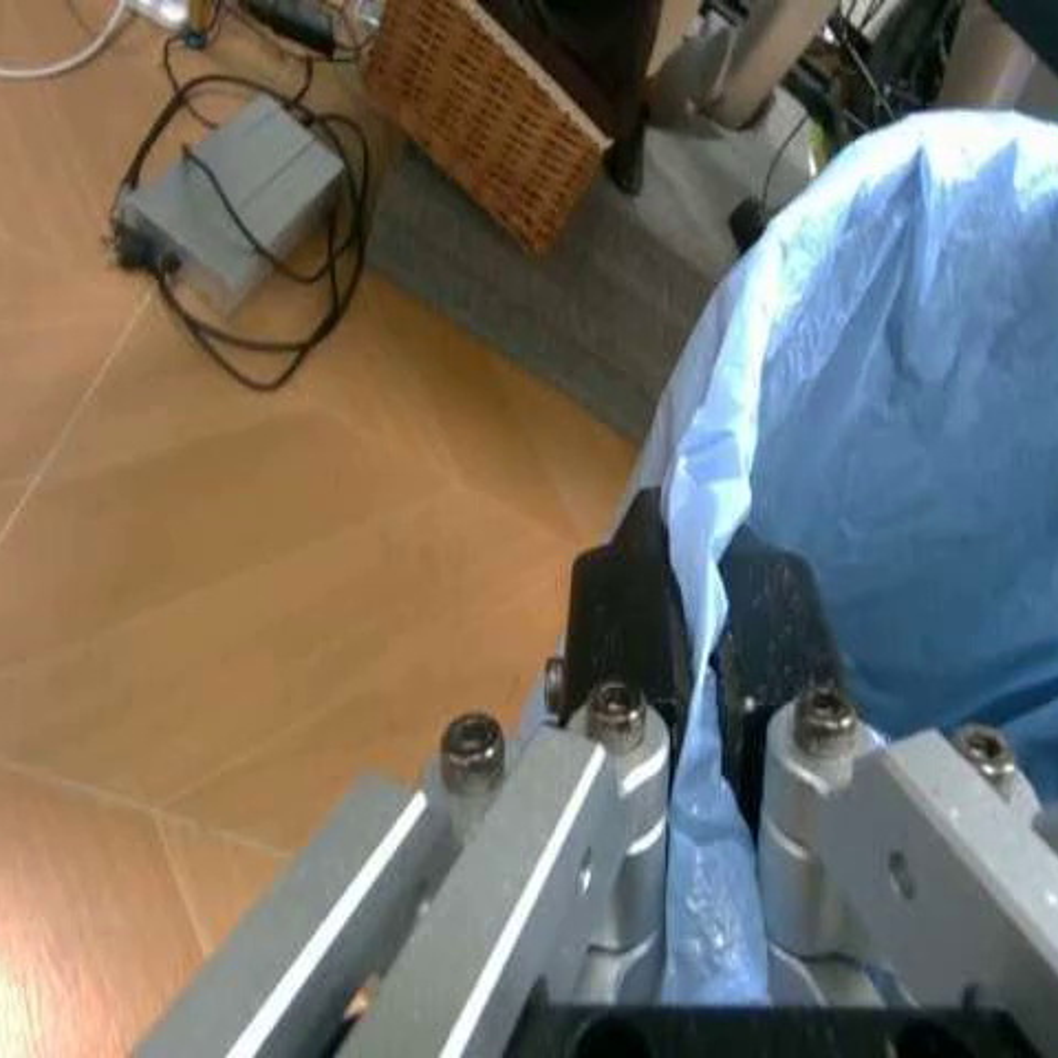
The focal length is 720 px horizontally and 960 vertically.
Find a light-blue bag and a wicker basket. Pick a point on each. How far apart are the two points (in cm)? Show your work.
Light-blue bag: at (1010, 380), depth ≈ 17.2 cm
Wicker basket: at (457, 82), depth ≈ 89.3 cm
Difference in the image plane ≈ 49.7 cm
Depth difference = 89.3 - 17.2 = 72.1 cm
Distance = √(difference in the image plane² + depth difference²) = √(49.7² + 72.1²) = 87.6 cm
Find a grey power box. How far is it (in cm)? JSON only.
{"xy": [276, 170], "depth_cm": 92.2}
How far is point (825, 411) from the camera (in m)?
0.164
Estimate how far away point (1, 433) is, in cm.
69.1
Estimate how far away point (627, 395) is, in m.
1.084
